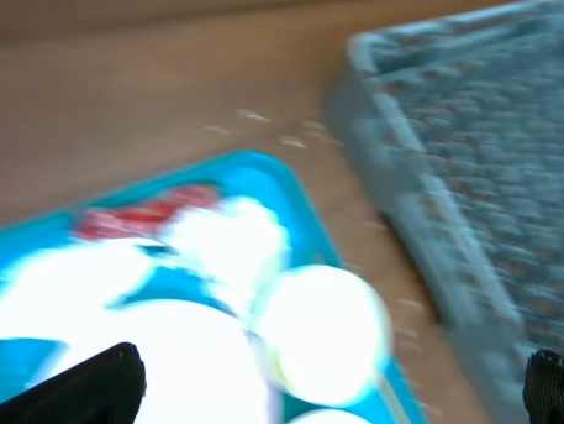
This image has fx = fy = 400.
In the photo, does the tray at [4, 362] appear to the left of the hand?
Answer: Yes
how much further forward from the gripper tips to the tray at [4, 362]
Answer: Approx. 15.6 cm
